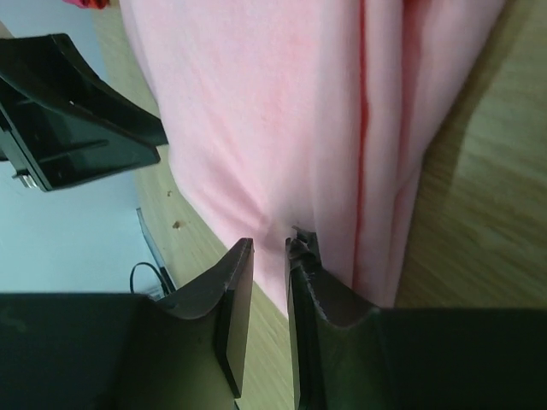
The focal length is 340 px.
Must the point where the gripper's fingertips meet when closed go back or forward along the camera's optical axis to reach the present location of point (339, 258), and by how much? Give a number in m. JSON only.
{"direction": "back", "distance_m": 0.040}

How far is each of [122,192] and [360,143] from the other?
0.79 m

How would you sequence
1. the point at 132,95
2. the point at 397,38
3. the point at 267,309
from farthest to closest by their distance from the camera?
1. the point at 132,95
2. the point at 267,309
3. the point at 397,38

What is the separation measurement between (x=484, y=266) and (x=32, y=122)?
270 millimetres

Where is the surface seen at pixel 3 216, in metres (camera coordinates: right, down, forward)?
(-0.552, 0.024, 0.675)

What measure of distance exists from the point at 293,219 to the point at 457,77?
0.09 metres

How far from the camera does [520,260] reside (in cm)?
7.5

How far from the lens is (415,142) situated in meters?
0.08

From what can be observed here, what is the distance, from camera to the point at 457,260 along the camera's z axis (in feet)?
0.29

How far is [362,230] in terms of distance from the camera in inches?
3.98

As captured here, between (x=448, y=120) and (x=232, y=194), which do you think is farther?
(x=232, y=194)

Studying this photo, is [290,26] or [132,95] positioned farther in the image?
[132,95]

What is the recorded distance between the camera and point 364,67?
8.4 cm

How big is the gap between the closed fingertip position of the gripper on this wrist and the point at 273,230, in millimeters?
13

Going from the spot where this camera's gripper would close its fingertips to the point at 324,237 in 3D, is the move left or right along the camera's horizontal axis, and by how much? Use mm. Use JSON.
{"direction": "right", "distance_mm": 19}

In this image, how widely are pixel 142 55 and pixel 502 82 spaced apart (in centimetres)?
28.9

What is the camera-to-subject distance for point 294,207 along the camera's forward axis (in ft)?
0.46

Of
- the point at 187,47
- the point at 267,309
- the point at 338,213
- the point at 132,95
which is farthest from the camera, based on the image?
the point at 132,95

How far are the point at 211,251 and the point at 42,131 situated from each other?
164mm

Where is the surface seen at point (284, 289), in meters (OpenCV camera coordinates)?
(0.005, 0.043, 0.170)

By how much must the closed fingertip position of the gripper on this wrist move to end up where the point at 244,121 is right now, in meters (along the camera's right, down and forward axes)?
(-0.011, -0.058, 0.011)

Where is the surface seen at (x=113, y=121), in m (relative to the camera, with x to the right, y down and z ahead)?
(-0.133, -0.068, 0.273)

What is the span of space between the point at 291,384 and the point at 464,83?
0.23 meters

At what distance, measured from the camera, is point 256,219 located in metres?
0.18

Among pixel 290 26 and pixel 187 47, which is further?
pixel 187 47

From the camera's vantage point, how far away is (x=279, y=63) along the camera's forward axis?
123mm

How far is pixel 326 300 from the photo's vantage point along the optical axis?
0.266ft
